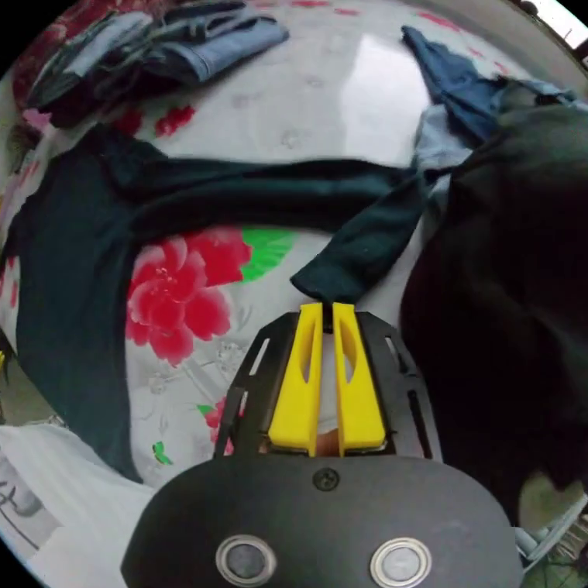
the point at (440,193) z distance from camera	239 millimetres
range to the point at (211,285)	298 millimetres
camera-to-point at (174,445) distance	279 millimetres
